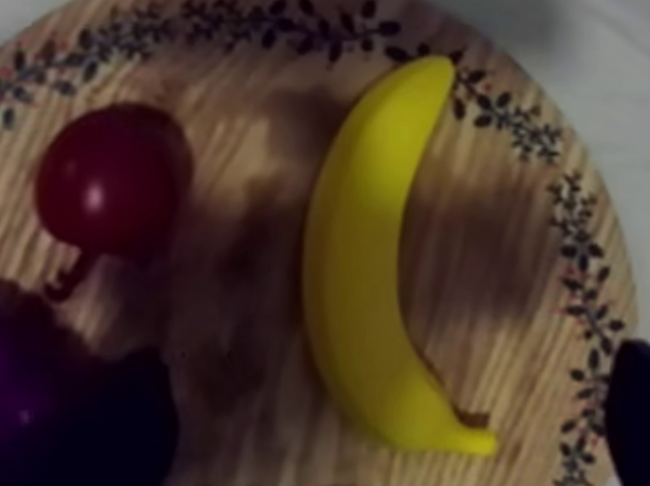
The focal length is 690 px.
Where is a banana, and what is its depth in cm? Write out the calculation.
Location: (379, 381)
Opposite edges: (367, 92), (408, 447)
Span in the image = √((408 − 367)² + (447 − 92)²) = 357 px
Physical span ≈ 12.2 cm
Distance from the camera = focal length × physical span / span in the image = 690 × 12.2 / 357 = 23.6 cm
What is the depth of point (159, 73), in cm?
21.5
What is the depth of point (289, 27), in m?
0.225
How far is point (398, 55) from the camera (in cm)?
23.6
